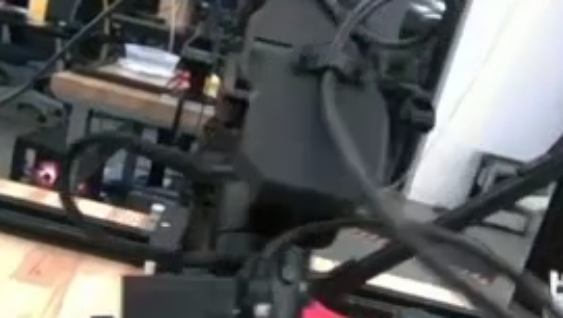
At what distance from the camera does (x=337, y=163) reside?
0.276m

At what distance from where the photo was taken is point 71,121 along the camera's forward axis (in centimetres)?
203.3

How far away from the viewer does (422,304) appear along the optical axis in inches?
31.70

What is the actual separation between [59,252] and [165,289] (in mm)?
469

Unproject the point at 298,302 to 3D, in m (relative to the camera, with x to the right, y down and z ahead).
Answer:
(0.007, 0.066, 0.310)

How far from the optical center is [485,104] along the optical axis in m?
4.877

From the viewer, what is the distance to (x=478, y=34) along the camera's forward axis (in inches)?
190.76

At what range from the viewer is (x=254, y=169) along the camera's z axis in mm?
274

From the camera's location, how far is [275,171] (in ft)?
0.895

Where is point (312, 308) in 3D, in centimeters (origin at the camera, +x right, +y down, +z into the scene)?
(3.1, 15.6, 70.0)

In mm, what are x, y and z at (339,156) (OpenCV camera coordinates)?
(22, 0, 274)

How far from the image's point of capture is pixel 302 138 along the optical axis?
10.97 inches

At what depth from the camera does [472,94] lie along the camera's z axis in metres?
4.884

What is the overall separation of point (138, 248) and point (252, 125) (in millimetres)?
486
